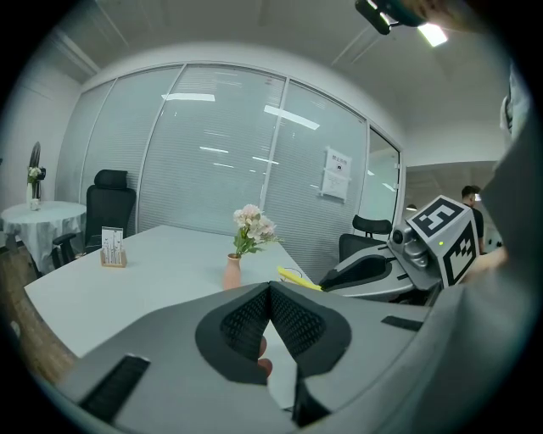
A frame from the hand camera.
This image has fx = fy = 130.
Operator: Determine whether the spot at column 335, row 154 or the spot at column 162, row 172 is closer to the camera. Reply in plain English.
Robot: For the spot at column 335, row 154 versus the spot at column 162, row 172, closer to the camera is the spot at column 162, row 172.
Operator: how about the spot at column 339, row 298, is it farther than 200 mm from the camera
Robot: No.
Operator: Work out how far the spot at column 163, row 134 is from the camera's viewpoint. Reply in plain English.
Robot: The picture puts the spot at column 163, row 134 at a depth of 803 mm.
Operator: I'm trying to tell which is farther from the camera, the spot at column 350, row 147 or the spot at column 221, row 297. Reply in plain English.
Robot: As for the spot at column 350, row 147 and the spot at column 221, row 297, the farther away is the spot at column 350, row 147.
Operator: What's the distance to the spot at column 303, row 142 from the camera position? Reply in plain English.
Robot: Seen from the camera, the spot at column 303, row 142 lies at a depth of 1087 mm.
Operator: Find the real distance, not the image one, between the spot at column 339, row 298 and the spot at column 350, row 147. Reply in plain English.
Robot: The distance separating the spot at column 339, row 298 and the spot at column 350, row 147 is roughly 1656 mm.
